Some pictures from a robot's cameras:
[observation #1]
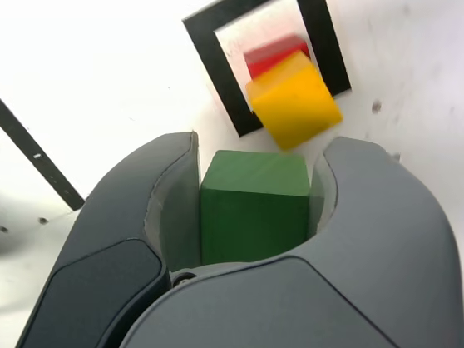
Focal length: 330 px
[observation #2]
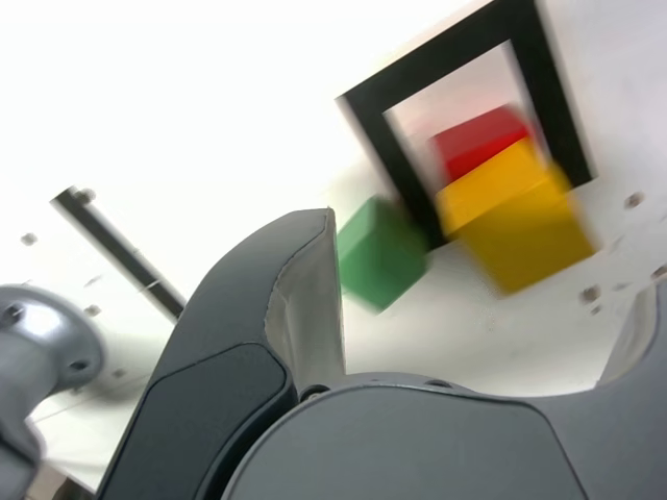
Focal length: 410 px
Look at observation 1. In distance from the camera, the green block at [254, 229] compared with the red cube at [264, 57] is closer.
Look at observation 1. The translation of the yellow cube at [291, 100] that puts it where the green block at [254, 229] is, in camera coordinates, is 0.033 m left, 0.060 m down and 0.065 m back.
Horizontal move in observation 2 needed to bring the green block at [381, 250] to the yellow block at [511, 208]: right.
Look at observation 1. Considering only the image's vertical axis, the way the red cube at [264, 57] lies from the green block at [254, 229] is up.
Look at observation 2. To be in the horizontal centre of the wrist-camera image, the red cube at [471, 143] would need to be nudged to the left.
